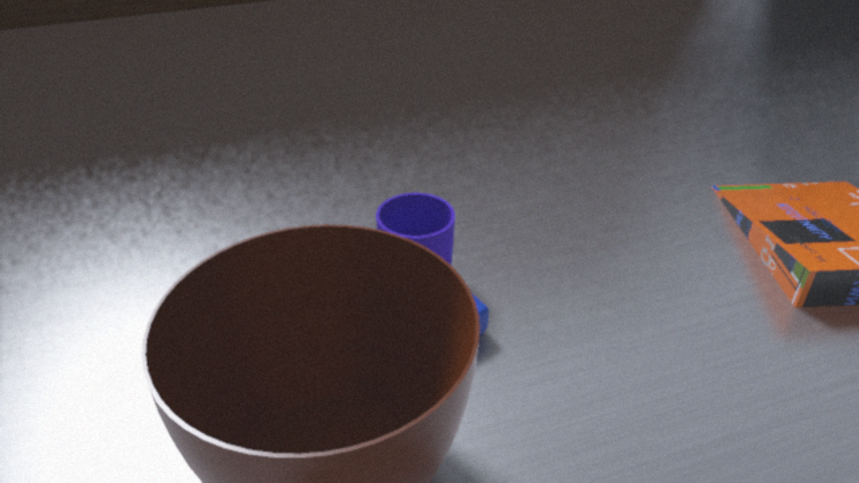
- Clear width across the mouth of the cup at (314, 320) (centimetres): 8.9 centimetres
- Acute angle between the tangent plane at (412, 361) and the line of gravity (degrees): 18 degrees
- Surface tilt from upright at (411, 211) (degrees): 1 degree
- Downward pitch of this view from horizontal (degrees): 37 degrees
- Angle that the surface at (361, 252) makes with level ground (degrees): 86 degrees
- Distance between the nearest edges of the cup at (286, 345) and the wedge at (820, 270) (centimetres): 16.0 centimetres
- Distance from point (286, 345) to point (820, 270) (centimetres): 21.2 centimetres
